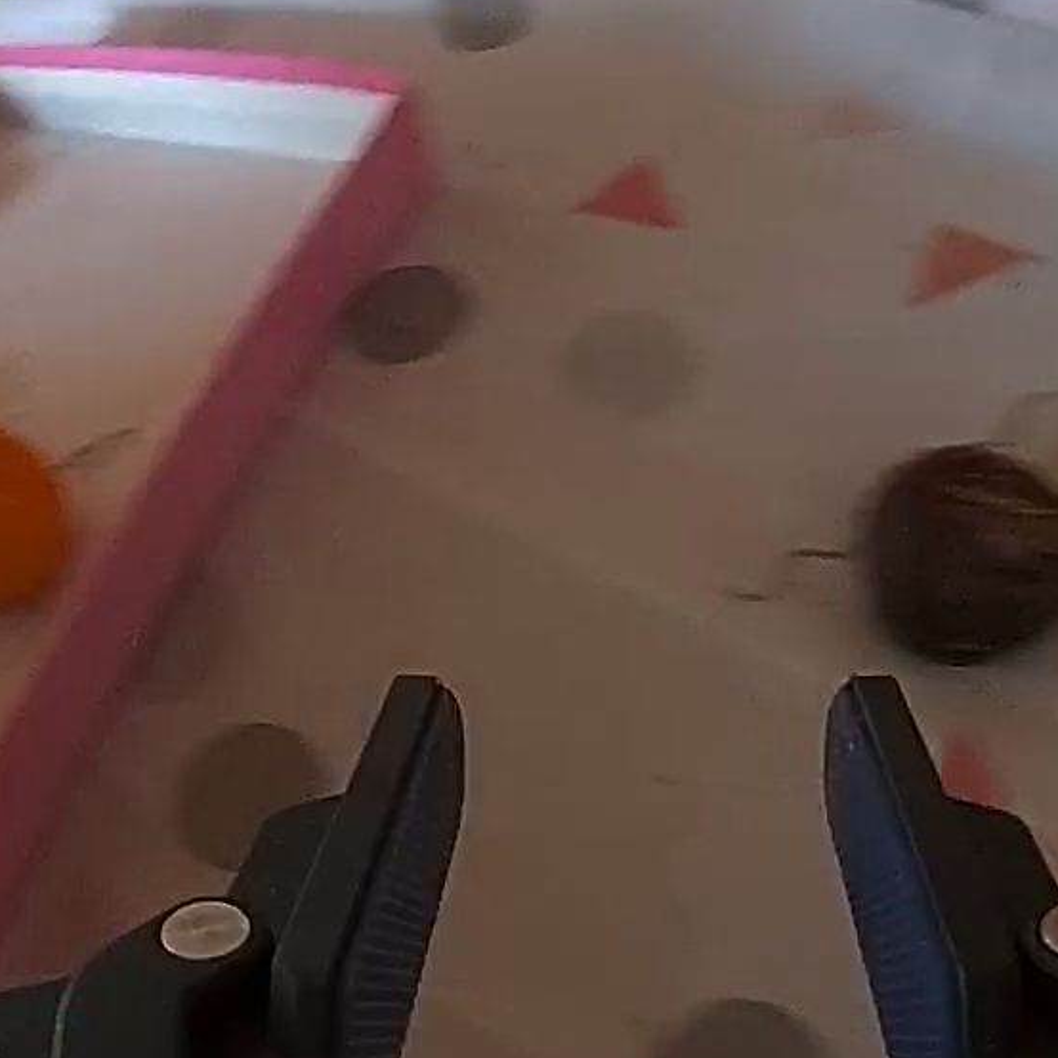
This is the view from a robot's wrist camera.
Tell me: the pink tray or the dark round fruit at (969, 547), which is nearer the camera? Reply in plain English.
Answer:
Going with the dark round fruit.
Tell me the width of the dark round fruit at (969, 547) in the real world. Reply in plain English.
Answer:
It's about 4.2 centimetres across.
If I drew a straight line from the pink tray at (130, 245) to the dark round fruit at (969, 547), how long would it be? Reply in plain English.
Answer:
Estimated: 23.0 centimetres.
